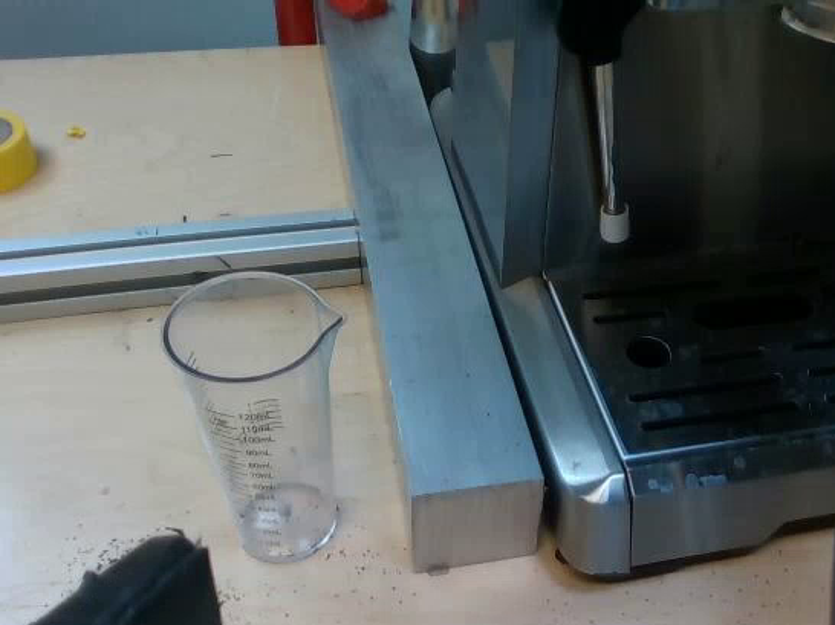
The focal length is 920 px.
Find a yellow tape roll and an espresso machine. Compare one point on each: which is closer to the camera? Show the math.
Yellow tape roll: pixel (11, 148), depth ~ 52.0 cm
Espresso machine: pixel (736, 306), depth ~ 41.4 cm
Depths: 41.4 < 52.0
Closer: espresso machine
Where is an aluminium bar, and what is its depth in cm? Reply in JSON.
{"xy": [444, 350], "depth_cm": 39.4}
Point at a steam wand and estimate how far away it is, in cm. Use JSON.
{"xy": [610, 153], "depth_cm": 37.7}
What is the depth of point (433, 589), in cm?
36.5
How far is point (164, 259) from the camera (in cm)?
45.4
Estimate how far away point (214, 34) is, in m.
0.718
